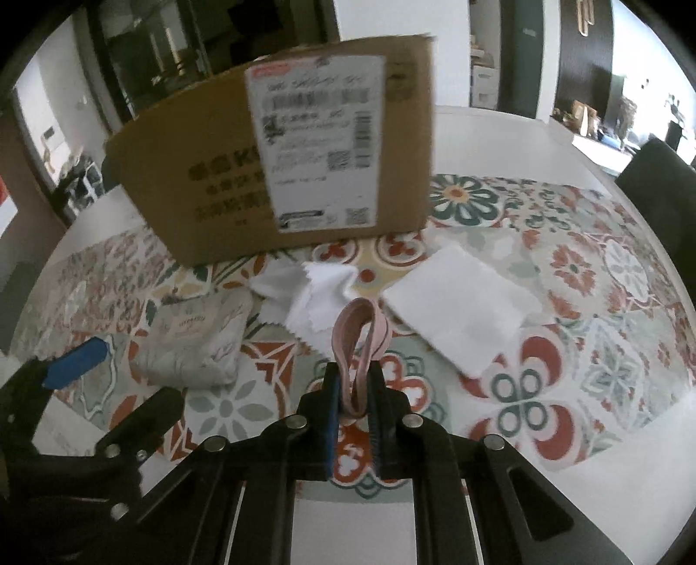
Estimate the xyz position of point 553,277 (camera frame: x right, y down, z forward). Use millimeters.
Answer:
(162, -17, 171)

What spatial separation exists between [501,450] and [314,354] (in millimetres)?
124

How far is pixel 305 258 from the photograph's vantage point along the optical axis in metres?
0.21

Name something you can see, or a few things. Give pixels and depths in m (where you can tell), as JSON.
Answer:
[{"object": "pink elastic band", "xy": [358, 339]}, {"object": "cardboard box", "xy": [278, 173], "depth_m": 0.157}, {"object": "crumpled white cloth", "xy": [313, 299], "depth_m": 0.163}, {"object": "flat white folded cloth", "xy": [465, 304], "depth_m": 0.166}]

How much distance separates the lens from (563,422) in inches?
4.47

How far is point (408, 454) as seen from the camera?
7.0cm

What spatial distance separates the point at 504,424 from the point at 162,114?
0.28 m

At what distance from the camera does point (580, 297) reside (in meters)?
0.16

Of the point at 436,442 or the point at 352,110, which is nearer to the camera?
the point at 436,442

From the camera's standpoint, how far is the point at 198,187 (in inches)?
6.10

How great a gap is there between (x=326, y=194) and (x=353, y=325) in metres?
0.10

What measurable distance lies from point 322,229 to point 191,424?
174 millimetres

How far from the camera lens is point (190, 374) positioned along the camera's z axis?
136mm

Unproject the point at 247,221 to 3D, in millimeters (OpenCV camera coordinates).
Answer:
(-80, -59, 188)

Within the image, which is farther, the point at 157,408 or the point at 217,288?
the point at 217,288

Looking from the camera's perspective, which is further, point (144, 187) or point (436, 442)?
point (144, 187)

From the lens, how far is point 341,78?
0.353 feet

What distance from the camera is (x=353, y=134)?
0.14 metres
